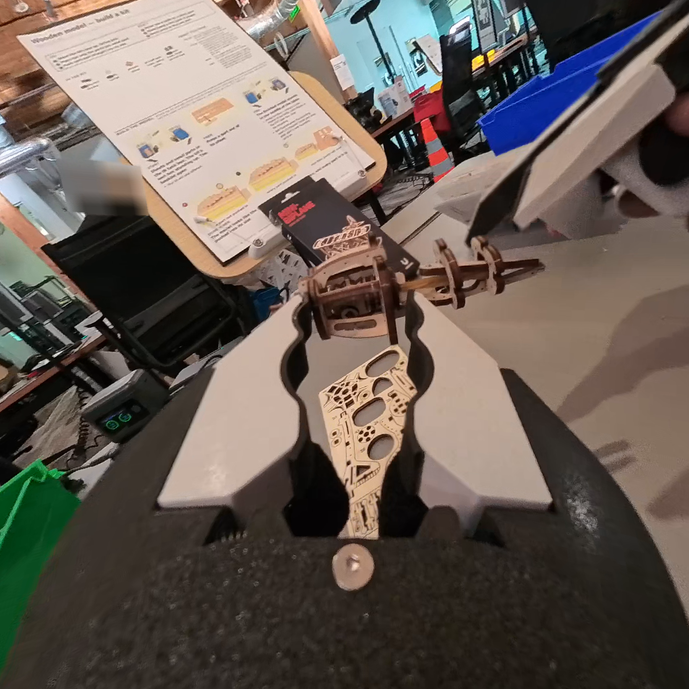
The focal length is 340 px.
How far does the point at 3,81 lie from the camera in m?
3.751

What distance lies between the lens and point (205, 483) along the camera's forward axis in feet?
0.221

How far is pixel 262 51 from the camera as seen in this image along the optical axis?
532mm

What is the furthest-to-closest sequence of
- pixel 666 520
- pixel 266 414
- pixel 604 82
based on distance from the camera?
pixel 604 82 > pixel 666 520 > pixel 266 414

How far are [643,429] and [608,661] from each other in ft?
0.533

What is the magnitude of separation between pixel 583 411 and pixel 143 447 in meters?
0.205

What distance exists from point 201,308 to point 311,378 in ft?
4.976

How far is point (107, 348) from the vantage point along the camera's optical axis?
2.412 m

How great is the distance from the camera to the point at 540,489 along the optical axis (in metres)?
0.064

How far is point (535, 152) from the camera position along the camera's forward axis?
6.52 inches

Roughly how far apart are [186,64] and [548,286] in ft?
1.976

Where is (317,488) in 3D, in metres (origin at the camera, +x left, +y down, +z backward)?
(0.017, 0.092, -0.223)

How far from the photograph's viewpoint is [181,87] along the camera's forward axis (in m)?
0.495

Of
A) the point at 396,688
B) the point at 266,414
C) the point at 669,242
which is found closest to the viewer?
the point at 396,688

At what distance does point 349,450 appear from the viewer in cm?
24.9

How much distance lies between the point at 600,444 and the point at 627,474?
17 millimetres

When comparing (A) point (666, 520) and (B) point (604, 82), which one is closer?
(A) point (666, 520)

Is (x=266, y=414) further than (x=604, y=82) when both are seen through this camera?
No

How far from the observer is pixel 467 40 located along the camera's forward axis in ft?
7.419

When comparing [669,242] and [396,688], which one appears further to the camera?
[669,242]

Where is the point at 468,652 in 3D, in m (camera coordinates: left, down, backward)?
(-0.015, 0.038, -0.043)

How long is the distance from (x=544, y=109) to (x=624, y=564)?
0.571 m

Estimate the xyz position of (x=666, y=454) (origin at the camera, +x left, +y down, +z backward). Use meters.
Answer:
(-0.144, 0.049, -0.147)
